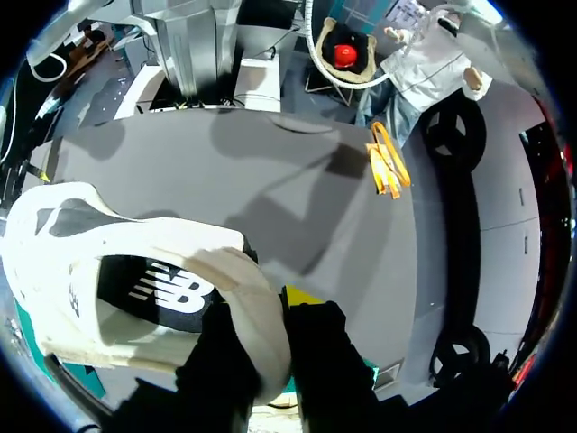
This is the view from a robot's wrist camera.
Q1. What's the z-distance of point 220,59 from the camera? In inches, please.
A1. Around 21.8 in.

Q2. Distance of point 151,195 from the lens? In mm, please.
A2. Roughly 363 mm from the viewpoint.

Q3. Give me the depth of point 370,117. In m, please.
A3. 1.082 m.

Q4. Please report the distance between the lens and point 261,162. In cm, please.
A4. Roughly 43.4 cm.

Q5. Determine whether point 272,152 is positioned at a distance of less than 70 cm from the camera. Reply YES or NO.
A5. YES

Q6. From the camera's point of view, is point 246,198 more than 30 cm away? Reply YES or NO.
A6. YES

